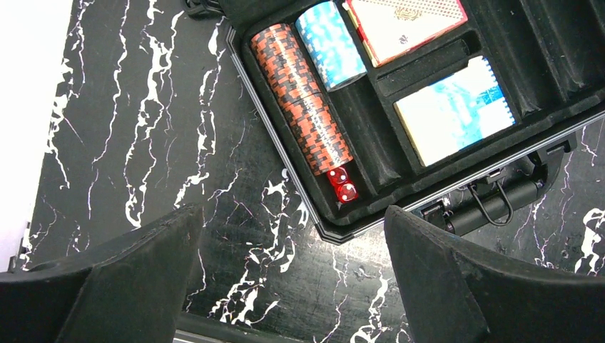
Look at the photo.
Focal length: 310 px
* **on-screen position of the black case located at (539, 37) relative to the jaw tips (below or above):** Above.
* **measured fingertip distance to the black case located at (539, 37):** 0.292 m.
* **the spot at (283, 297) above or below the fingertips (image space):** Below.
